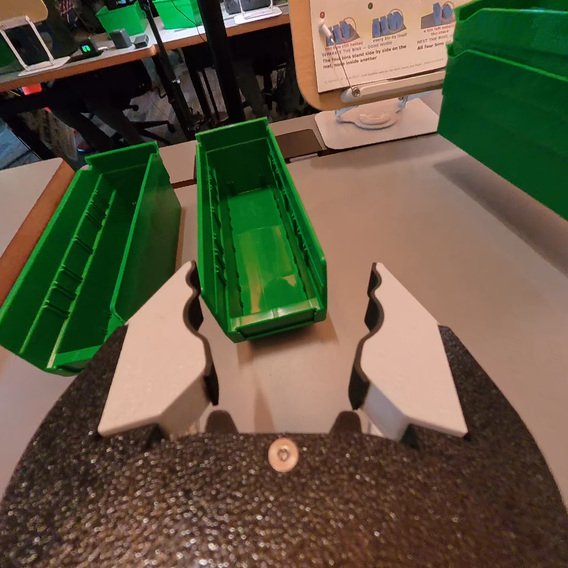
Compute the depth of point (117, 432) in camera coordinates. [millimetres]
57
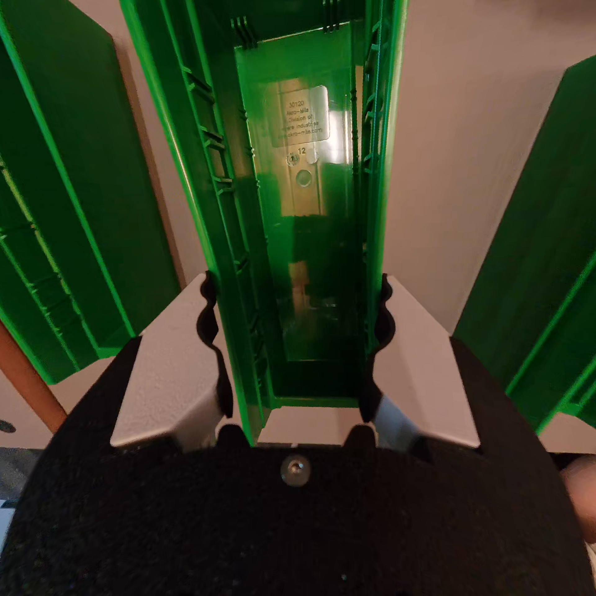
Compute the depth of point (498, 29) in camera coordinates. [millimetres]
181
